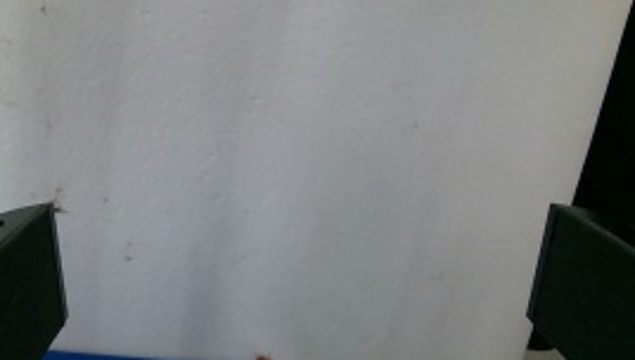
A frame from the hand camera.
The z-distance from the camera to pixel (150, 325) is 25.8 cm.
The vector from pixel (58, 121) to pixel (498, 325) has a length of 25.3 cm.
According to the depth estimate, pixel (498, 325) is 29.3 cm from the camera.
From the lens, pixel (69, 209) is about 23.6 cm away.
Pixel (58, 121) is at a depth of 22.6 cm.
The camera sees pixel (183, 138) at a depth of 23.8 cm.
